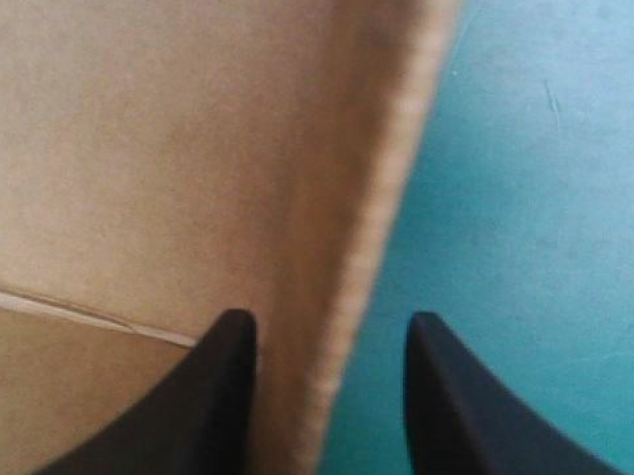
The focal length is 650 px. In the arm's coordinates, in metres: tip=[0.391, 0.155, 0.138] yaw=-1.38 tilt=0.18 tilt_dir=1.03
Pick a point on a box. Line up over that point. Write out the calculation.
Box: at (141, 99)
Spot straight below the gripper: (353, 265)
Error right in the image ~ -0.054 m
Error up in the image ~ 0.041 m
Image right, in the arm's axes = (cos(yaw), sin(yaw)) = (cos(-1.38), sin(-1.38)) = (0.190, -0.982)
Image up, in the arm's axes = (-sin(yaw), cos(yaw)) = (0.982, 0.190)
Move = error right * image right + error up * image up = -0.054 * (0.190, -0.982) + 0.041 * (0.982, 0.190) = (0.030, 0.061) m
New position = tip + move = (0.391, 0.155) + (0.030, 0.061) = (0.421, 0.216) m
Length of the move = sqrt(0.030**2 + 0.061**2) = 0.068 m
Lined up before moving (within 0.02 m)? 0.068 >= 0.02, so no
